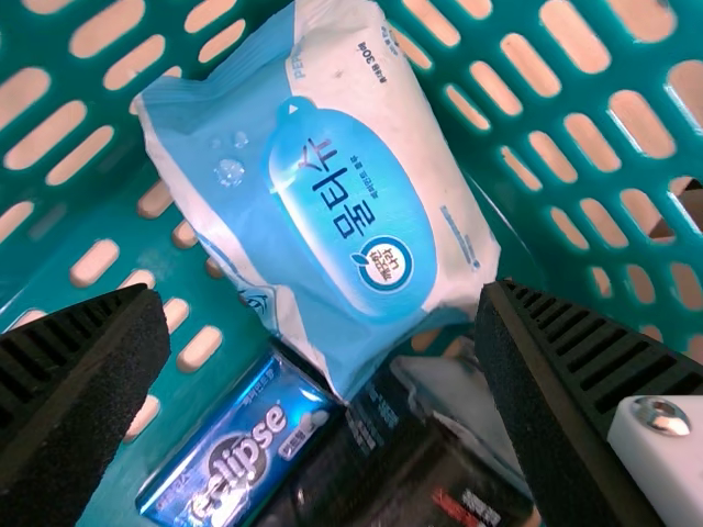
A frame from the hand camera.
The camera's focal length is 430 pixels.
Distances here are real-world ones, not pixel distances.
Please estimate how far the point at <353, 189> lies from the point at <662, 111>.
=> 9.4 centimetres.
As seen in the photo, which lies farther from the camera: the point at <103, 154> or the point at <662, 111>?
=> The point at <103, 154>.
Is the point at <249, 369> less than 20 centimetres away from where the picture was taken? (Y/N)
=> Y.
